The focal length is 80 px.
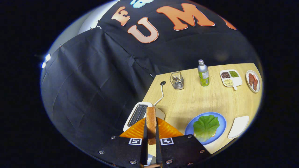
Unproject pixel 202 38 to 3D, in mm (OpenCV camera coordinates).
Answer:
(389, -417, 361)

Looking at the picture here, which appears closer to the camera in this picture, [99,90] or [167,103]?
[167,103]

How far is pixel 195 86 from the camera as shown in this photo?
46.9cm

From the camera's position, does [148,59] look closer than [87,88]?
No

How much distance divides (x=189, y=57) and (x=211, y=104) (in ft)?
1.712

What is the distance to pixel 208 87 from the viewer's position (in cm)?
39.1

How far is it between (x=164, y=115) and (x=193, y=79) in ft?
1.190

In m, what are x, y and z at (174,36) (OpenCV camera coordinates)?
(0.189, -0.483, 0.478)

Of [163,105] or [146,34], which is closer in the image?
[163,105]

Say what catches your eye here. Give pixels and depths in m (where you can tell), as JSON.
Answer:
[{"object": "white tray", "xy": [238, 126]}, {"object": "wooden table", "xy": [187, 102], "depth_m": 0.420}, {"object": "white toaster", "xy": [139, 114], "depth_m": 0.350}, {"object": "blue plate", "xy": [221, 121]}, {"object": "wire basket", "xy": [177, 80]}, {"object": "green leaf", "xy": [206, 127], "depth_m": 0.222}]

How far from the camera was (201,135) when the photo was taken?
207mm

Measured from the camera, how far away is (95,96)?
71.0 centimetres

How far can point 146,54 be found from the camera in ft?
2.872

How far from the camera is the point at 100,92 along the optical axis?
29.86 inches

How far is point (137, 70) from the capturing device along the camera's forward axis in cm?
101.1

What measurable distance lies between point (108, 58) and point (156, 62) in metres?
0.618

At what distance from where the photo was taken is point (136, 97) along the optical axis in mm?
1034

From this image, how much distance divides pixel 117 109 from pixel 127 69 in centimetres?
60.2
